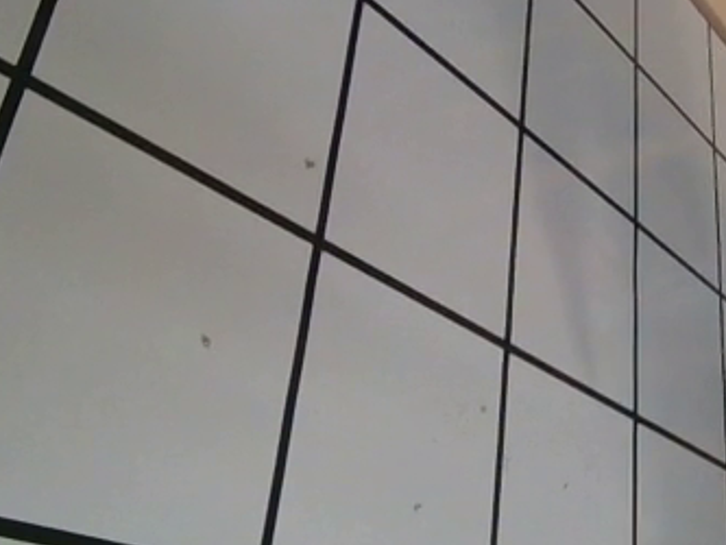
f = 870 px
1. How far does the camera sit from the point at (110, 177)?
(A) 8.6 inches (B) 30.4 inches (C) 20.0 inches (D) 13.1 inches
(A) 8.6 inches
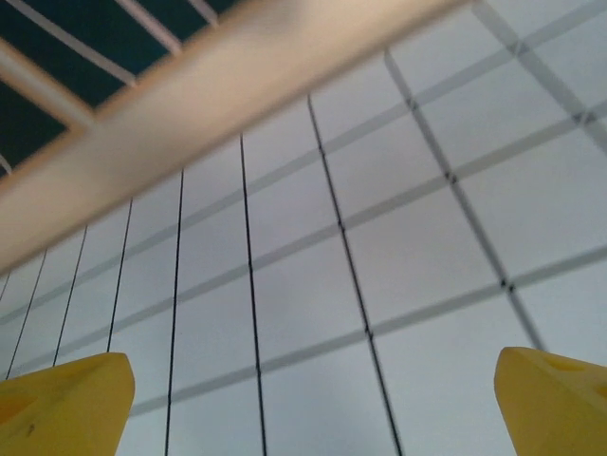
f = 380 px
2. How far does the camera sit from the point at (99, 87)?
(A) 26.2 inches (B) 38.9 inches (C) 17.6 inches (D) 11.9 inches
(C) 17.6 inches
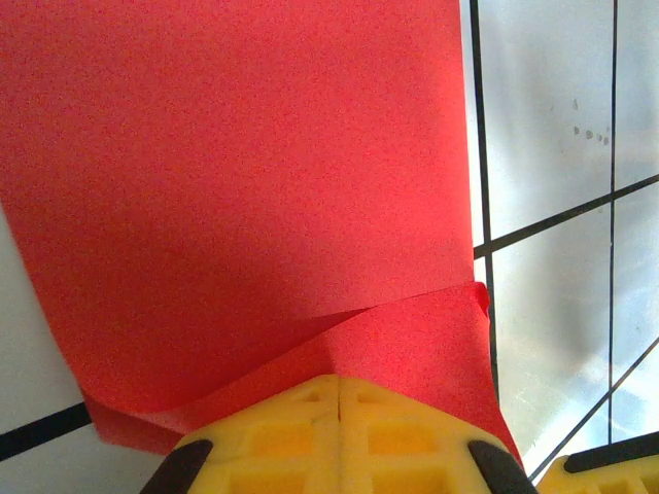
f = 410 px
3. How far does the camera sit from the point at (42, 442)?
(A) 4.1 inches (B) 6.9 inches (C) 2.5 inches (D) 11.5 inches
(C) 2.5 inches
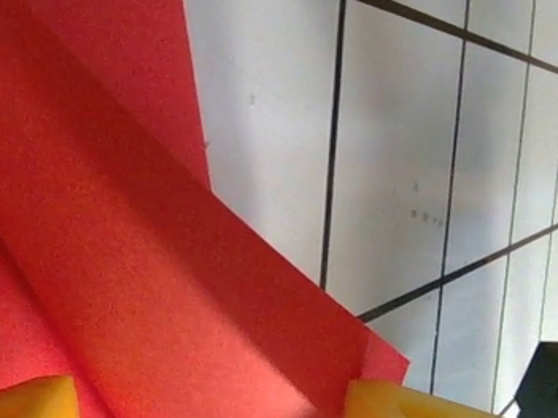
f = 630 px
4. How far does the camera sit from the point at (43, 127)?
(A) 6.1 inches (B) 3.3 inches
(B) 3.3 inches
